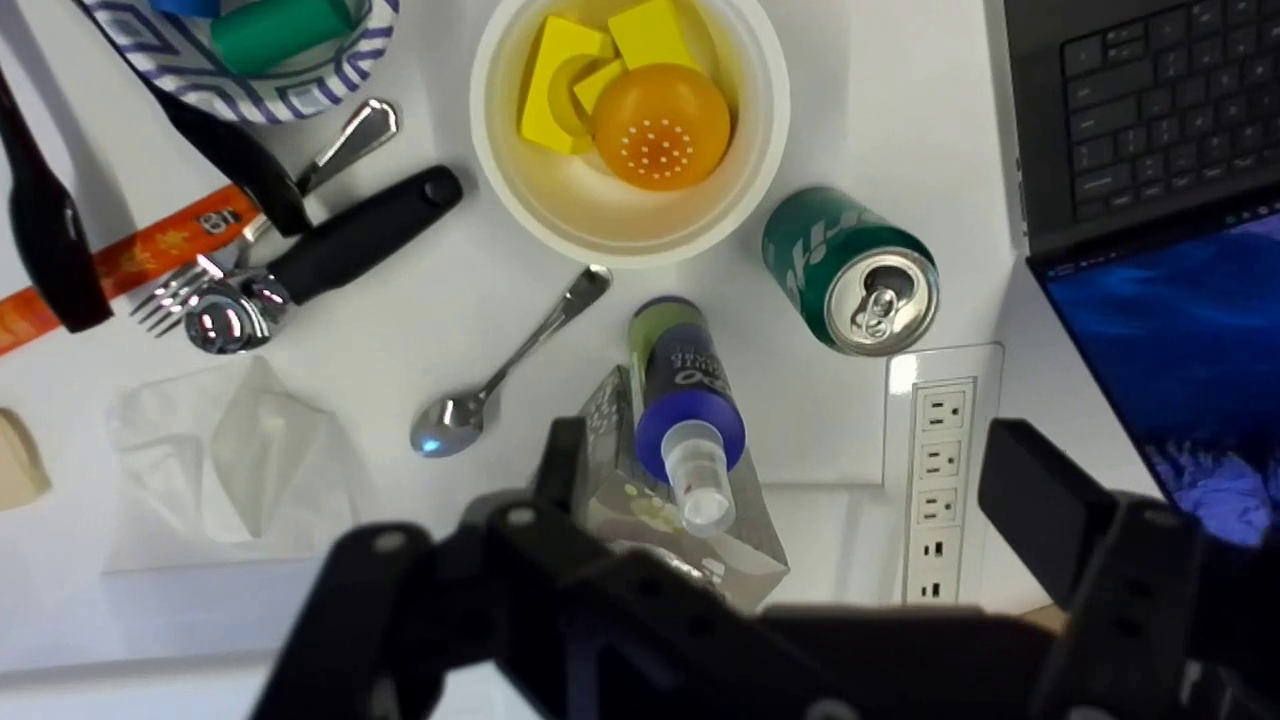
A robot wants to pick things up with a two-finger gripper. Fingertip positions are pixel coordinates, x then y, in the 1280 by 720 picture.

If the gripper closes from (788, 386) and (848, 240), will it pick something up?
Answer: No

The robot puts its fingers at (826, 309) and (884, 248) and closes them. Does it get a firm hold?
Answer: No

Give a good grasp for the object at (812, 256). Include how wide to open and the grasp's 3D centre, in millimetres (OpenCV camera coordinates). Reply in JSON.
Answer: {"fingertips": [[792, 339], [921, 215]], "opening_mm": 85, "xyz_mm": [103, -42, 363]}

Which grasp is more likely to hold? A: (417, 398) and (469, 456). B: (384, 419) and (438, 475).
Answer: A

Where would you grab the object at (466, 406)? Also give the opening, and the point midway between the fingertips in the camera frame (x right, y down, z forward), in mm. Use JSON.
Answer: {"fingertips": [[422, 369], [488, 468]], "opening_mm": 82, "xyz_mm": [-124, 37, 480]}

